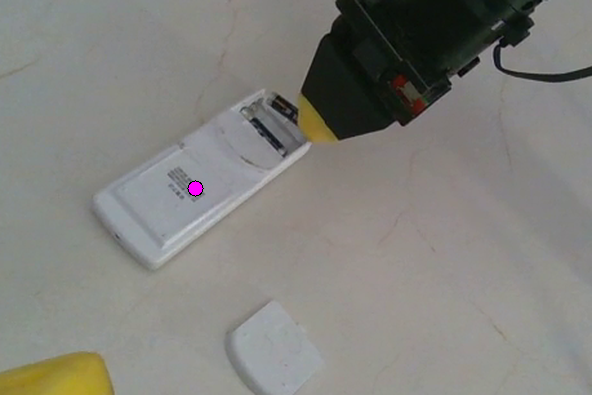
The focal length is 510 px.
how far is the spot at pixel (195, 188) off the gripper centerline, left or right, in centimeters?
Maybe 10.0 centimeters left.

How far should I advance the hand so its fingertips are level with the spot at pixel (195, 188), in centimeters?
20.5 centimeters more.

